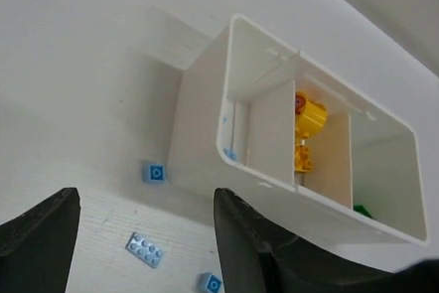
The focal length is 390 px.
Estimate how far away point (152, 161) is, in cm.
35.2
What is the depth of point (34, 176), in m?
0.29
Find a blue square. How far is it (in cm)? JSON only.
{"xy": [156, 173], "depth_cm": 34.2}
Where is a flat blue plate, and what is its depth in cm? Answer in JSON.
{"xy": [144, 251], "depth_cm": 32.0}
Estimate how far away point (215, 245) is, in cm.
36.4
